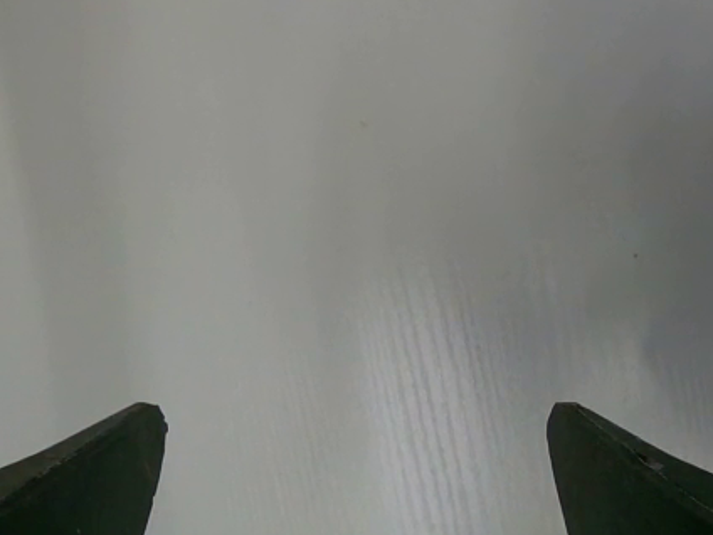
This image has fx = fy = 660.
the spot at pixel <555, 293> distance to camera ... 19.7 centimeters
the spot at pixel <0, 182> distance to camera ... 38.2 centimeters
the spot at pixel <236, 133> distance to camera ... 27.1 centimeters
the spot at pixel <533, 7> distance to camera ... 19.7 centimeters
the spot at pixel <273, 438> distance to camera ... 26.8 centimeters
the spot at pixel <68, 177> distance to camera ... 34.3 centimeters
